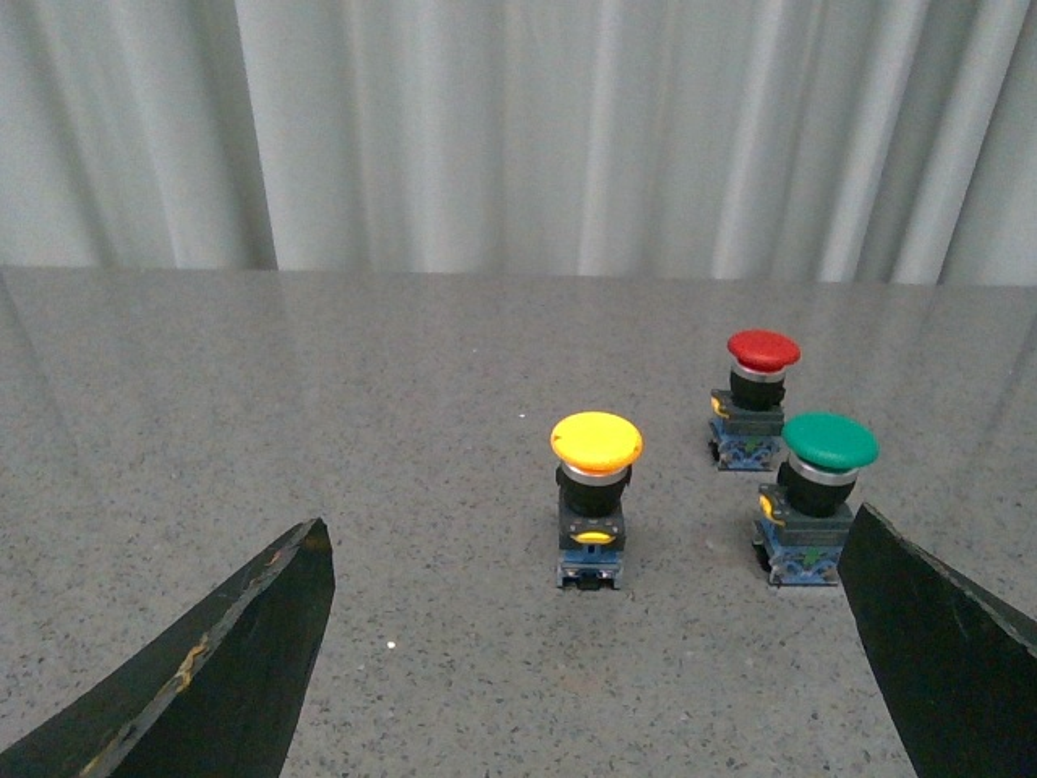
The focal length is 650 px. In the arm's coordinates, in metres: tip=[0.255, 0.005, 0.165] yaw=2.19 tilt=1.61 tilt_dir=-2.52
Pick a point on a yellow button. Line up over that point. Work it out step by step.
Yellow button: at (593, 498)
Spot straight below the gripper: below the picture
Gap right in the picture: about 0.024 m
Gap up in the picture: about 0.139 m
Picture right, in the arm's axes = (cos(yaw), sin(yaw)) = (cos(2.19), sin(2.19)) = (-0.580, 0.814)
Picture up, in the arm's axes = (-sin(yaw), cos(yaw)) = (-0.814, -0.580)
Move = gap right * picture right + gap up * picture up = 0.024 * (-0.580, 0.814) + 0.139 * (-0.814, -0.580) = (-0.127, -0.061) m
Target = tip + move = (0.255, 0.005) + (-0.127, -0.061) = (0.128, -0.056) m
Distance to move = sqrt((-0.127)^2 + (-0.061)^2) = 0.141 m
Lined up before moving (within 0.02 m)? 0.141 >= 0.02, so no
